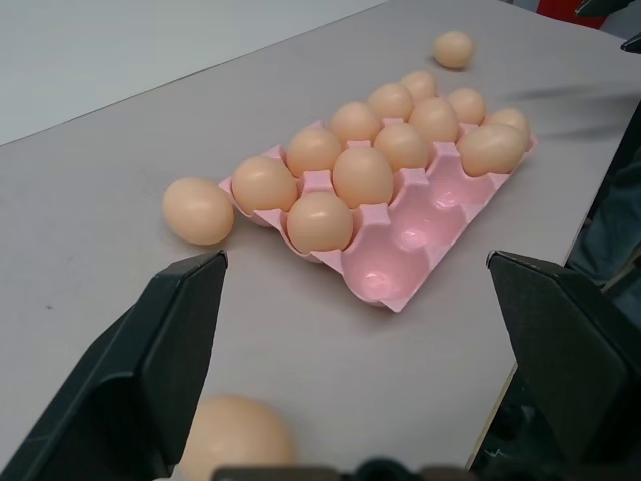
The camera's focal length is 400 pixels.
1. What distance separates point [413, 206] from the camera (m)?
0.260 m.
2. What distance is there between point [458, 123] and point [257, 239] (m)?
0.180 m.
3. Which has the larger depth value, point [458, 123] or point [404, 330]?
Point [458, 123].
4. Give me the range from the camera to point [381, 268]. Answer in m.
0.242 m.
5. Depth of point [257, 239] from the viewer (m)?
0.259 m.
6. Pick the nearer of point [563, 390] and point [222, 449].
Point [563, 390].
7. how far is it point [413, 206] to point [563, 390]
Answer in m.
0.194 m.
